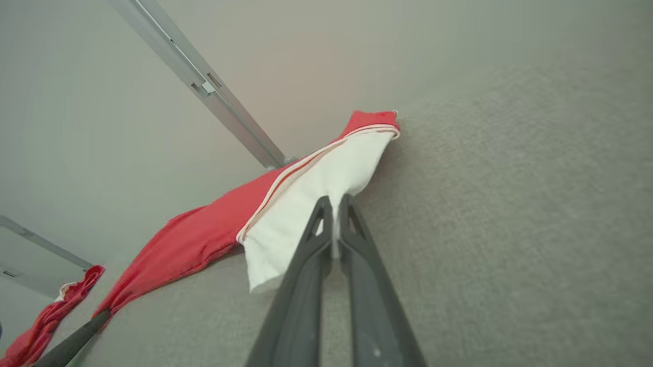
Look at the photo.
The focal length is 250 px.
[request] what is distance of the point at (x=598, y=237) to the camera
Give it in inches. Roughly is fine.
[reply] 4 in
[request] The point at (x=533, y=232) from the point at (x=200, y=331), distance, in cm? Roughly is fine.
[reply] 24 cm
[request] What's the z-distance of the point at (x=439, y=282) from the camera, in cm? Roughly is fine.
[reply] 13 cm
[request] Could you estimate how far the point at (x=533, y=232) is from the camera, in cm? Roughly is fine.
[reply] 13 cm
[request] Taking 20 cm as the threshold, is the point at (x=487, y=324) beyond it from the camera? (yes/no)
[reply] no
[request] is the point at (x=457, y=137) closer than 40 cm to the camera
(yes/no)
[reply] yes
